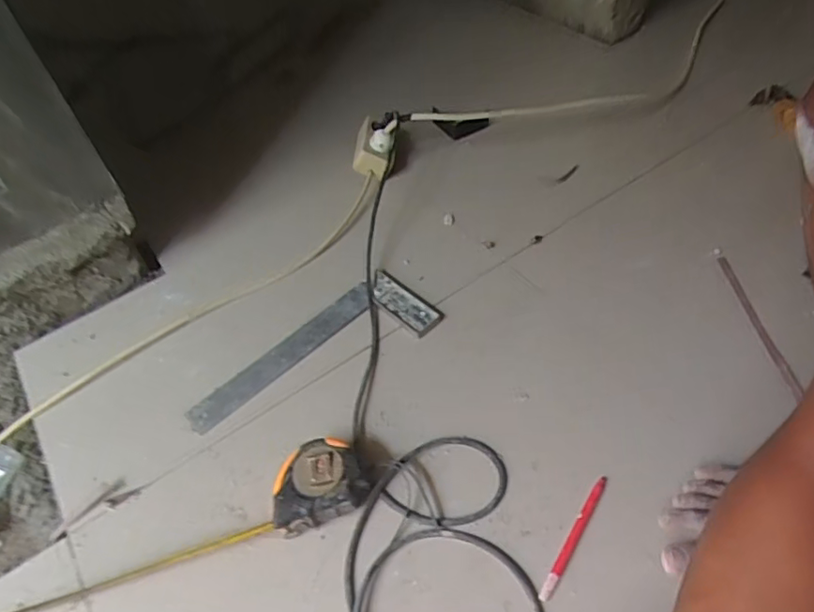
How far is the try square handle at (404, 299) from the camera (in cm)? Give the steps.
Opposite edges: (375, 273), (441, 322)
Actual size across the view ≈ 10.7 cm
Size in the image = √((441 − 375)² + (322 − 273)²) = 82 px
Focal length ≈ 580 px
Distance = focal length × actual size ÷ size in the image = 580 × 10.7 ÷ 82 = 75.7 cm
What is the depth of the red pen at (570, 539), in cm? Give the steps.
Opposite edges: (604, 476), (541, 601)
Actual size across the view ≈ 13.3 cm
Size in the image = √((604 − 541)² + (601 − 476)²) = 140 px
Distance = focal length × actual size ÷ size in the image = 580 × 13.3 ÷ 140 = 55.1 cm
